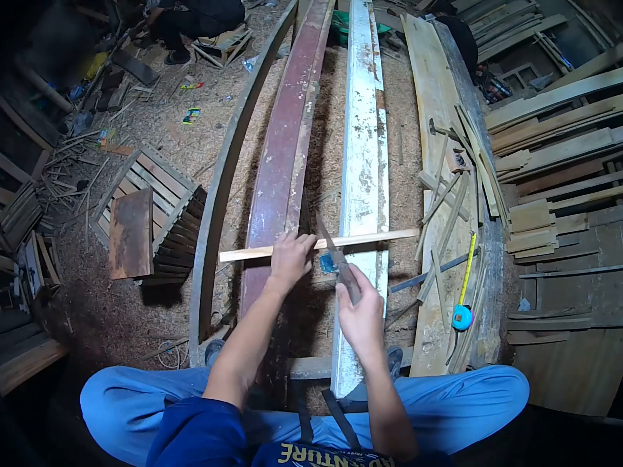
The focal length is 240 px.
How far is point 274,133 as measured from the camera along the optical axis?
2.088ft

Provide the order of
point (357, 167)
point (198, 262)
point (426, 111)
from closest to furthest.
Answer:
point (198, 262)
point (357, 167)
point (426, 111)

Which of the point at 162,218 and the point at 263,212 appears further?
the point at 162,218

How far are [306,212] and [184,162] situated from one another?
759mm

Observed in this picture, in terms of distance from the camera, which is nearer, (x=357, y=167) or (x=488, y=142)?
(x=357, y=167)

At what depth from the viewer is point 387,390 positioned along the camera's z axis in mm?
285

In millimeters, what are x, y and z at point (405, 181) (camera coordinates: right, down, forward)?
(483, -274, 1154)

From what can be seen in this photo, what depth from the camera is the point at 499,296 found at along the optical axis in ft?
2.243

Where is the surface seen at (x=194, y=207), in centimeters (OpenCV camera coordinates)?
(-42.3, -9.5, 79.2)

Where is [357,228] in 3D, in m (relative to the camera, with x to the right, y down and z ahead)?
(0.124, -0.013, 0.634)

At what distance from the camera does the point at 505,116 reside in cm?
135.4

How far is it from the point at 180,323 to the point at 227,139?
93.0 cm

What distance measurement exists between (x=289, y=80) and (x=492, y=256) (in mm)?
972

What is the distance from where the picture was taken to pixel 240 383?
283mm

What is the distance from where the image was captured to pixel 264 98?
4.213 feet

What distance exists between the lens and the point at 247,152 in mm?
1182

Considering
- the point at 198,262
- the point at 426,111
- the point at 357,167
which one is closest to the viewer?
the point at 198,262

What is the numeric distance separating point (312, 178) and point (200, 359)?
875mm

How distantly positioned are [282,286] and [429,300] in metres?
0.470

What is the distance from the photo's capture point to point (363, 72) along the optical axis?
29.71 inches

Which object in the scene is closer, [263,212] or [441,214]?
[263,212]

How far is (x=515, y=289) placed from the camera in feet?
4.581

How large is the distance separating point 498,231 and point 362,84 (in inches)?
30.47
